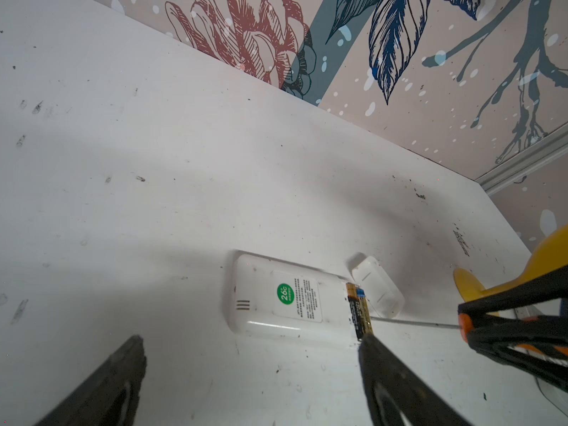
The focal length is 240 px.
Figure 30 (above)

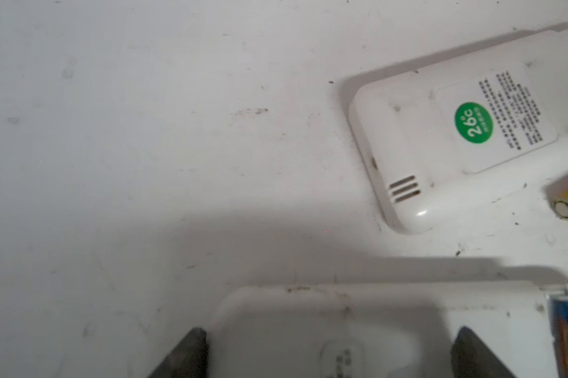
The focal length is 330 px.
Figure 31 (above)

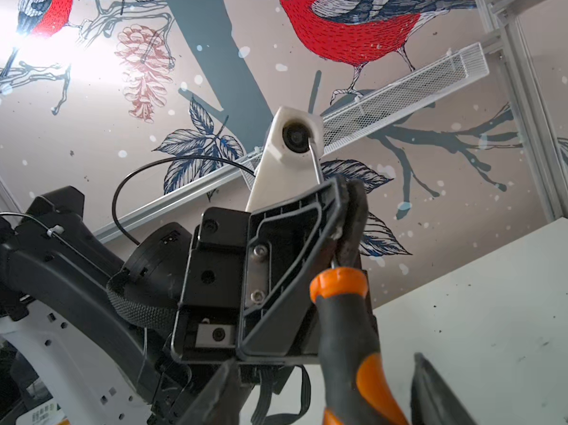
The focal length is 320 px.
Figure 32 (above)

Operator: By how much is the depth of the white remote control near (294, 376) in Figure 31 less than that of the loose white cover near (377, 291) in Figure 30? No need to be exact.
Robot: 0.16 m
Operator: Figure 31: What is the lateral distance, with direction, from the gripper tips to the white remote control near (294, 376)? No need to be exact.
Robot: 0.01 m to the left
